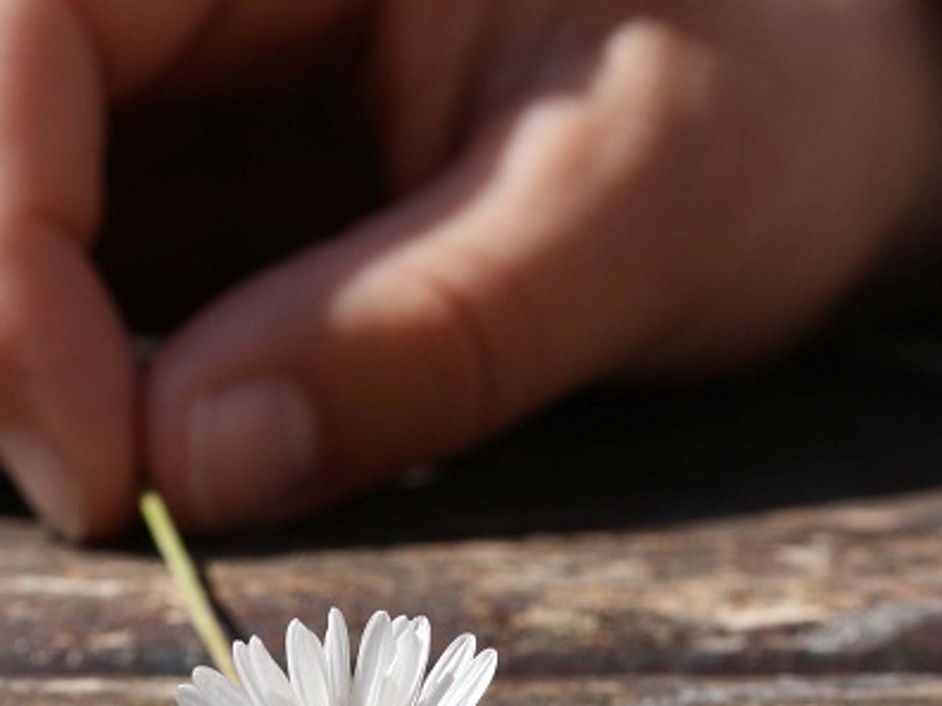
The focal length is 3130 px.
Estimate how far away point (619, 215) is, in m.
0.24
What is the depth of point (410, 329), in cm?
23.1
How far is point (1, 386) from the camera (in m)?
0.23
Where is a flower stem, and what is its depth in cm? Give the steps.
Pixel: (186, 581)
Edges: (146, 493), (231, 678)
Size in the image = √((231 - 146)² + (678 - 493)²) = 204 px
Real size ≈ 1.4 cm
Distance from the camera = focal length × real size / size in the image = 3130 × 1.4 / 204 = 21.5 cm
